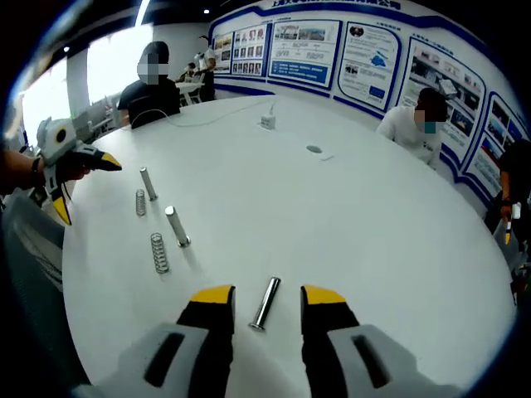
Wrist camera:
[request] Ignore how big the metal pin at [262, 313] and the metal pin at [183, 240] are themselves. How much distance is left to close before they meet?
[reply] 0.106 metres.
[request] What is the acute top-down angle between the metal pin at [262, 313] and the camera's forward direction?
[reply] 14 deg.
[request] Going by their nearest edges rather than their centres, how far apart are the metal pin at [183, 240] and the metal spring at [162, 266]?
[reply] 0.020 metres.
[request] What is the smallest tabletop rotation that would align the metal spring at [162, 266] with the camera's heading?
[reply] 37 deg.
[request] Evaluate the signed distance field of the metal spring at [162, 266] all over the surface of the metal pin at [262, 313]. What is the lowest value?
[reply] 0.109 metres.
